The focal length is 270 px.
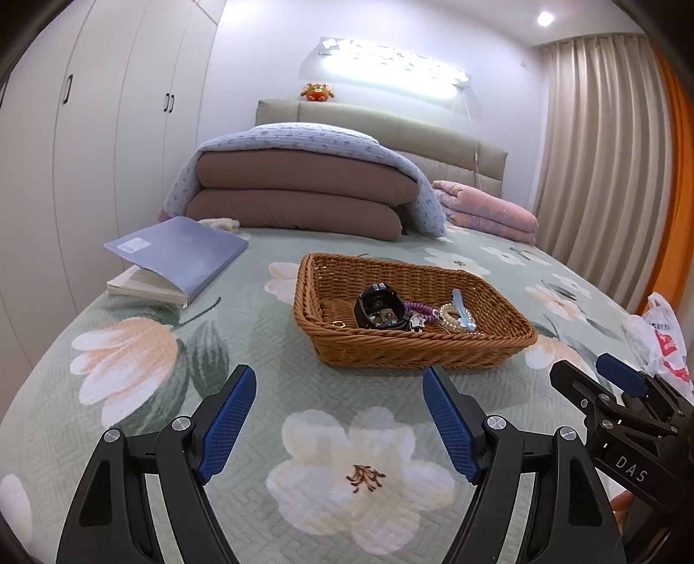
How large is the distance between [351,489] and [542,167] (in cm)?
262.7

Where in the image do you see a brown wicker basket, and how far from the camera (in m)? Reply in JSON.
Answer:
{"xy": [416, 351], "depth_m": 0.247}

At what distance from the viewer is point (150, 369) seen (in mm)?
215

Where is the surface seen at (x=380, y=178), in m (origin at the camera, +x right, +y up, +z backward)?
(0.107, 0.329, -0.689)

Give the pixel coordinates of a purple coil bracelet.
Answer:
[420,310]

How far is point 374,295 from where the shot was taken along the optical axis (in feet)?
1.019

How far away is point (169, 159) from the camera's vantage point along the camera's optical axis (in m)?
1.301

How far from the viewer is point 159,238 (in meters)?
0.385

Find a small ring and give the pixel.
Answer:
(338, 322)

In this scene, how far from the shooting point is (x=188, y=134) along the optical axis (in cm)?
143.2

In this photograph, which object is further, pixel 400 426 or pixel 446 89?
pixel 446 89

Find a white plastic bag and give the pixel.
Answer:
[664,339]

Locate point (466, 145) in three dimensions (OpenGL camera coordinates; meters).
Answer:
(0.912, 1.105, -1.580)

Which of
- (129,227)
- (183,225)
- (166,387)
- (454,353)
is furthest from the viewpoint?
(129,227)

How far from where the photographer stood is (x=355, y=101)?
5.115ft

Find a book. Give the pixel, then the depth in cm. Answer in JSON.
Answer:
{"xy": [174, 256], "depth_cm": 36.1}

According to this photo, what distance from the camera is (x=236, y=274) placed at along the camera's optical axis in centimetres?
42.4

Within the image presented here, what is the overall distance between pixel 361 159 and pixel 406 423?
0.670m

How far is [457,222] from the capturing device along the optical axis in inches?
50.04

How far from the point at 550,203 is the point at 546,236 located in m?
0.288

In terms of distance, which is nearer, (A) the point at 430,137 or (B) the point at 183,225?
(B) the point at 183,225

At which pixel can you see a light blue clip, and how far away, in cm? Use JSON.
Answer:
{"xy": [458, 300], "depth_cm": 34.6}

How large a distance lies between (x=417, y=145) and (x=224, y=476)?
76.42 inches
